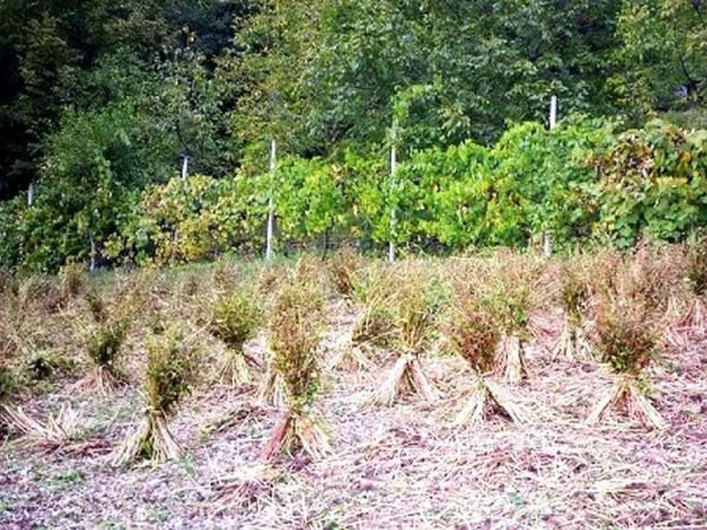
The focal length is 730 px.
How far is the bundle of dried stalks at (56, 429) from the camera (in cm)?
315.6
